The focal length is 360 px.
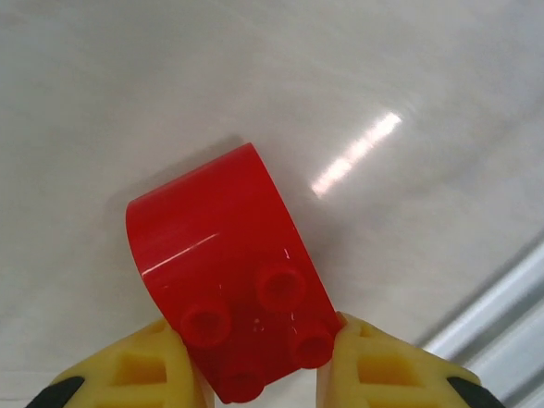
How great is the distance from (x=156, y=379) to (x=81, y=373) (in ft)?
0.044

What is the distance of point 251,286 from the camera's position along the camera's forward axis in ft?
0.243

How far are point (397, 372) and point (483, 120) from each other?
0.221 feet

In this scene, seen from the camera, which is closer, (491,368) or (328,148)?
(328,148)

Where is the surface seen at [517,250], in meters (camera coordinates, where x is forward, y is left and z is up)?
(0.108, -0.072, -0.014)

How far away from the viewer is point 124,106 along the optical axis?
8.1cm

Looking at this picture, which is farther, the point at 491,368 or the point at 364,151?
the point at 491,368

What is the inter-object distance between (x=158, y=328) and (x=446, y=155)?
83mm

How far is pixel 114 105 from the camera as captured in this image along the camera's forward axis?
8.1 centimetres

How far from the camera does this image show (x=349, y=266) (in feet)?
0.334

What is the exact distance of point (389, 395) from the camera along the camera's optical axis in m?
0.058

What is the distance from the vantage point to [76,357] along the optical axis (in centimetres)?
9.9

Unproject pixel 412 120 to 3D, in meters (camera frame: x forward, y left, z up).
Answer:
(0.092, -0.035, 0.021)

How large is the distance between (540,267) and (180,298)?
0.350 ft

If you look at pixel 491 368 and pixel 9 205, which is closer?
pixel 9 205

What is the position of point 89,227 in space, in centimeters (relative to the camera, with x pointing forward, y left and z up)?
(8.9, 4.5, -0.6)

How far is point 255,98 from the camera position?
0.279ft

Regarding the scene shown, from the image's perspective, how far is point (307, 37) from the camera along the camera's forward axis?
83 millimetres

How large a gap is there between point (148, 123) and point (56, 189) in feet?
0.090

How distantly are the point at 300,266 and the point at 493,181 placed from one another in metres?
0.063

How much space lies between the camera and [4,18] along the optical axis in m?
0.073
